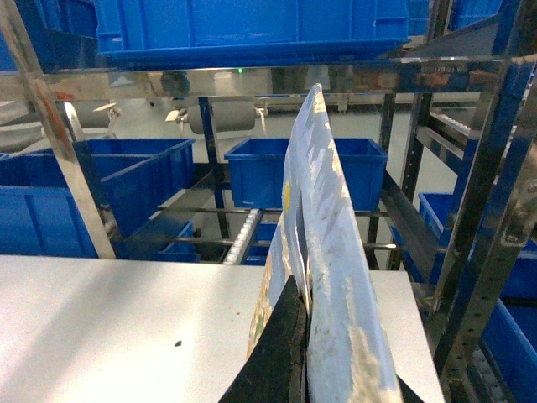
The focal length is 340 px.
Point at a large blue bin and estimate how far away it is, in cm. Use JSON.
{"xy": [189, 33], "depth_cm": 42.4}
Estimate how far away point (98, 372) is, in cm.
46.4
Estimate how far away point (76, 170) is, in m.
0.561
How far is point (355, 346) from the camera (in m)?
0.066
